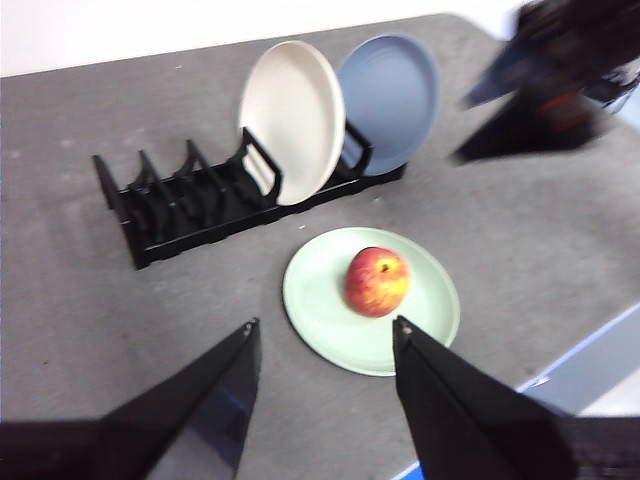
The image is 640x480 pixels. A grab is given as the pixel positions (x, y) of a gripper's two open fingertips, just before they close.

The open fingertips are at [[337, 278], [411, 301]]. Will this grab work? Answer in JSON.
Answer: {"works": true}

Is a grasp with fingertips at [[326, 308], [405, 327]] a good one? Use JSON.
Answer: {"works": false, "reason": "misses"}

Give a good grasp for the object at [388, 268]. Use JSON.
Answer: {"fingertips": [[338, 269], [413, 297]]}

